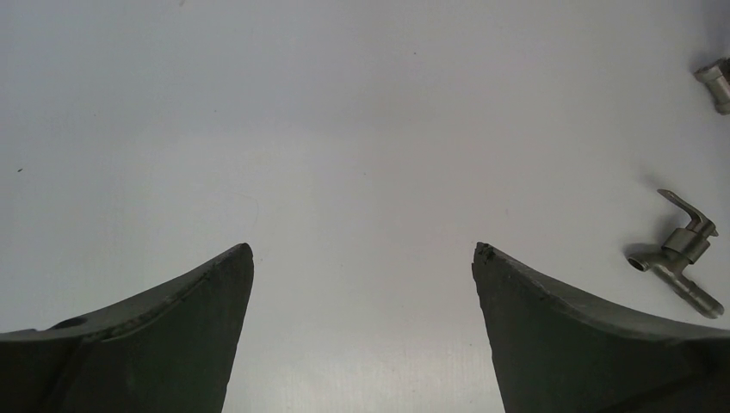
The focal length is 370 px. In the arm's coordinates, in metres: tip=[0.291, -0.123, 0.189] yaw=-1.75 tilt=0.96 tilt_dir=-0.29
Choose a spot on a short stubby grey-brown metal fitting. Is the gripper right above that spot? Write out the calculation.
Short stubby grey-brown metal fitting: pixel (685, 245)
Spot straight below the gripper: (333, 242)
Offset right in the picture ≈ 0.335 m
Offset up in the picture ≈ -0.006 m
Picture right, in the arm's axes = (cos(yaw), sin(yaw)) = (cos(-1.75), sin(-1.75)) = (-0.178, -0.984)
Picture up, in the arm's axes = (-sin(yaw), cos(yaw)) = (0.984, -0.178)
Move = offset right × picture right + offset up × picture up = 0.335 × (-0.178, -0.984) + (-0.006) × (0.984, -0.178) = (-0.066, -0.329) m
Target = tip + move = (0.291, -0.123) + (-0.066, -0.329) = (0.225, -0.452) m
Distance to move = √((-0.066)² + (-0.329)²) = 0.336 m
Lined up (within 0.02 m)? 0.336 ≥ 0.02, so no
